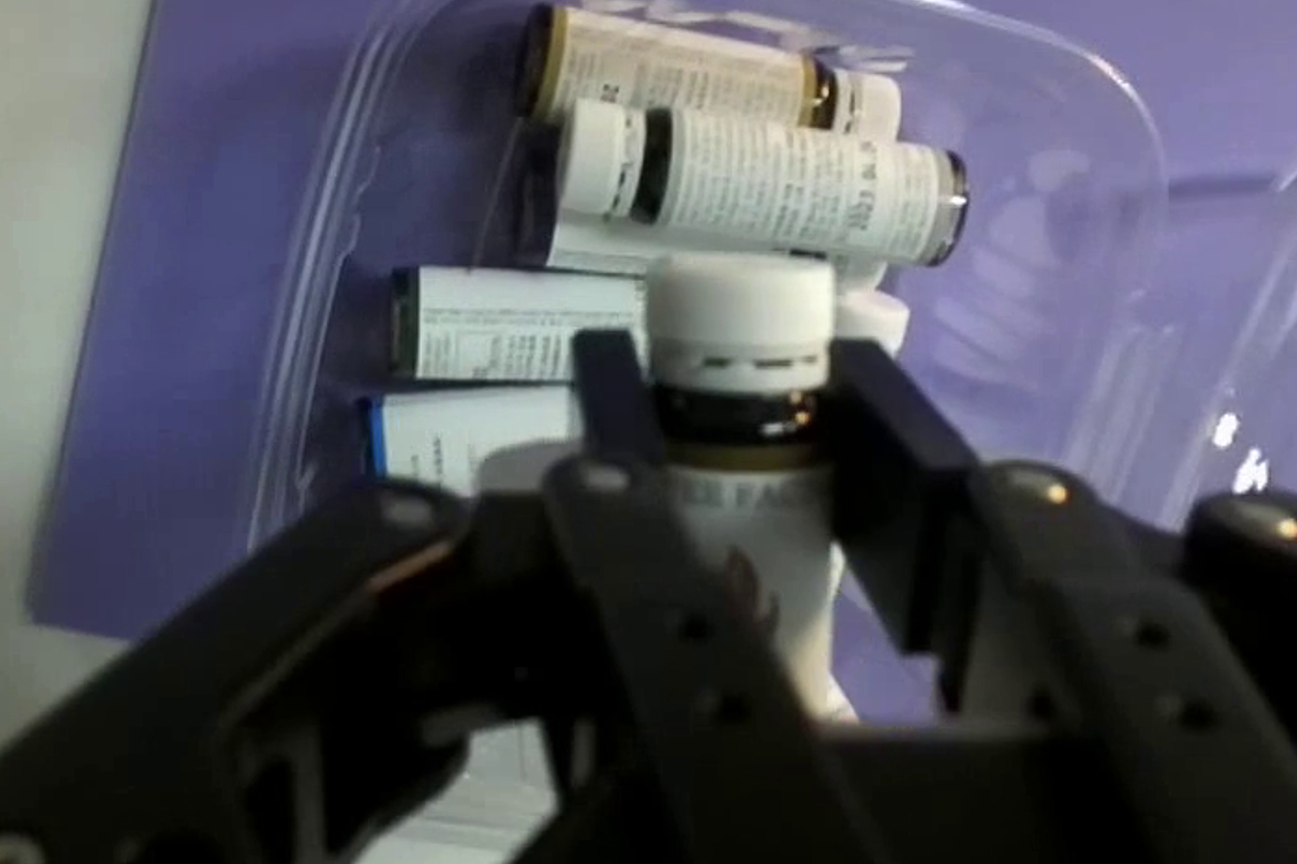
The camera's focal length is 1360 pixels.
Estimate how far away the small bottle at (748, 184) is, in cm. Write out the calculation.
True span ≈ 8.0 cm
Edges: (562, 156), (964, 217)
Apparent span = √((964 − 562)² + (217 − 156)²) = 407 px
Distance from the camera = focal length × true span / apparent span = 1360 × 8.0 / 407 = 26.7 cm
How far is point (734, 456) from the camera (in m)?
0.154
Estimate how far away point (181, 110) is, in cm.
29.6
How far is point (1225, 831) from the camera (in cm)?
7.6
